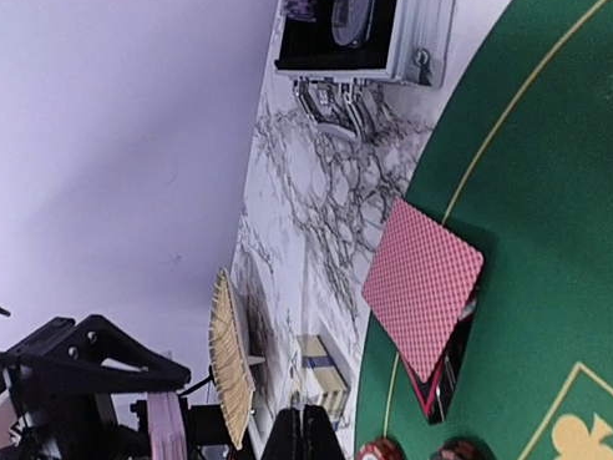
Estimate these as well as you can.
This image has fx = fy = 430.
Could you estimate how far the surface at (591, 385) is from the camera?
The estimated depth of the surface at (591, 385) from the camera is 0.117 m.
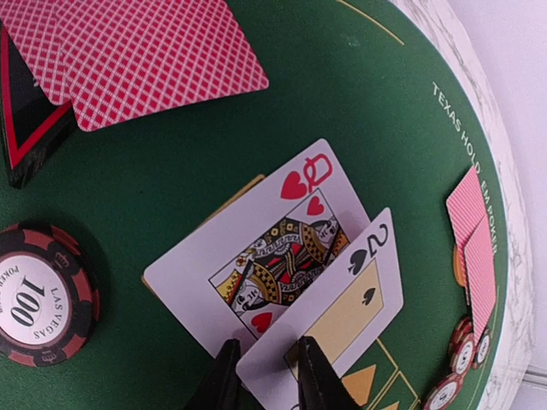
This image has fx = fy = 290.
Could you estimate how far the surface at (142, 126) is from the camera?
The estimated depth of the surface at (142, 126) from the camera is 0.087 m.
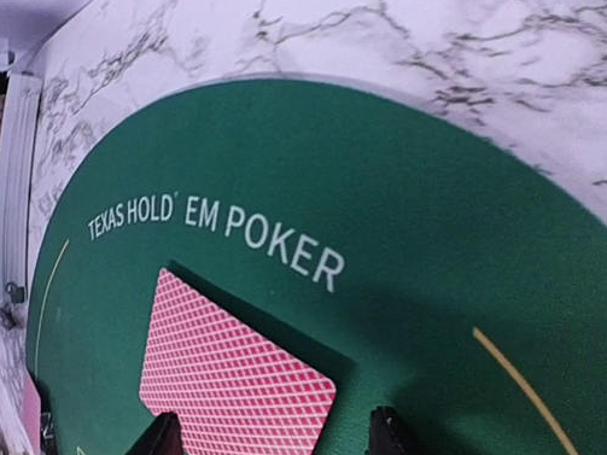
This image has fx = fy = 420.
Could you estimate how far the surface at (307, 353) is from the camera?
The estimated depth of the surface at (307, 353) from the camera is 0.115 m.
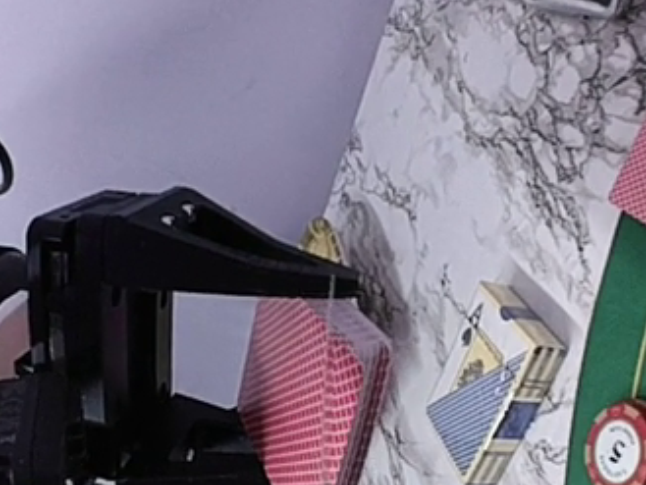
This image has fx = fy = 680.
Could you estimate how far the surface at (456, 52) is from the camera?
The estimated depth of the surface at (456, 52) from the camera is 0.469 m.
